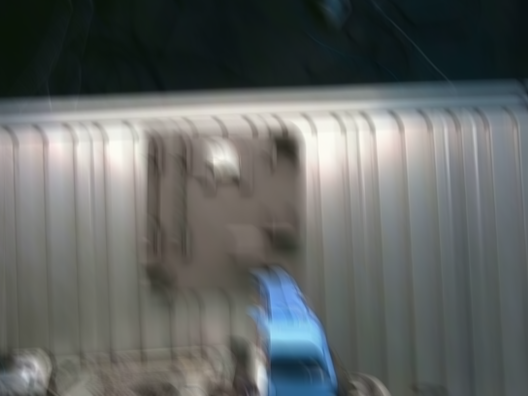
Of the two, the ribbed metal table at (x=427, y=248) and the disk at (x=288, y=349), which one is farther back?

the ribbed metal table

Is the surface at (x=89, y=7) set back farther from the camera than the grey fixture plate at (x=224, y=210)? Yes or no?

yes

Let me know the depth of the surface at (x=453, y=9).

1401 mm

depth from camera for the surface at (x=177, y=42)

1365 mm

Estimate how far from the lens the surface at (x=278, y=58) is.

1377 mm

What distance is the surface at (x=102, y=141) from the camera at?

508 mm

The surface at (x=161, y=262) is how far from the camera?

484 mm

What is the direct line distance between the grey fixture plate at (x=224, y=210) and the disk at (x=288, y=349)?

395 mm

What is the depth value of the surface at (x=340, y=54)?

1387 mm

